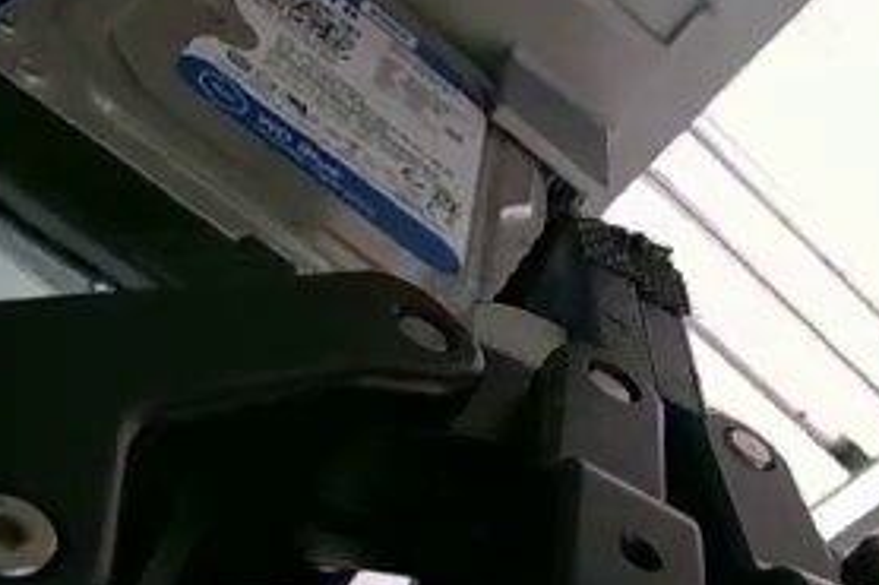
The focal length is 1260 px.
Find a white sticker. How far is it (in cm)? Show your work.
Pixel: (336, 86)
Edge pixels: (237, 10), (476, 187)
Size in pixels = sqrt((476 - 237)^2 + (187 - 10)^2) = 297 px
Real size ≈ 5.7 cm
Depth = focal length * real size / size in pixels = 1260 * 5.7 / 297 = 24.2 cm
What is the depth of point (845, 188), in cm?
33.9
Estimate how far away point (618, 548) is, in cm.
9.2
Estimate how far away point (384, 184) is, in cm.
22.4
